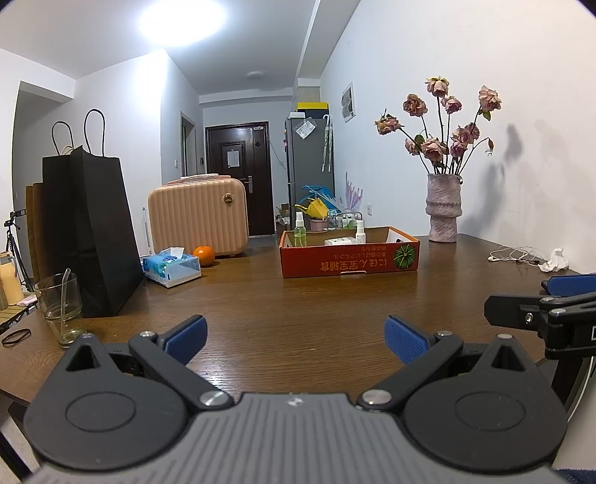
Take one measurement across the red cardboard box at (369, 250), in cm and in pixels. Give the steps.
True span: about 32.5 cm
Endpoints: (280, 254), (419, 248)
Span in the image = sqrt((419 - 280)^2 + (254 - 248)^2) = 139 px
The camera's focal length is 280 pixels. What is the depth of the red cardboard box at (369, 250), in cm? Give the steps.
Depth = focal length * true span / span in the image = 280 * 32.5 / 139 = 65.5 cm
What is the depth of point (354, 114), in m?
2.346
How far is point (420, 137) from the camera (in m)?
0.767
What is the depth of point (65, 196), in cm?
37.4
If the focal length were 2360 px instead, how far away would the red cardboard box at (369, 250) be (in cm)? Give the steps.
Depth = focal length * true span / span in the image = 2360 * 32.5 / 139 = 551.8 cm
